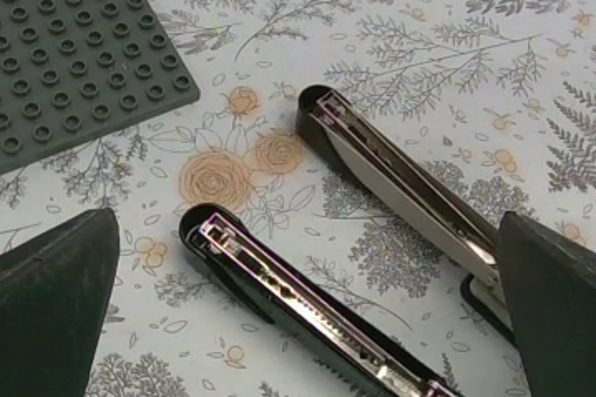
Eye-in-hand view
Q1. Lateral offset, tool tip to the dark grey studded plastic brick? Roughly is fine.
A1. Something like 15 cm left.

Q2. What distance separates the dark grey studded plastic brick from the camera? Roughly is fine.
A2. Around 37 cm.

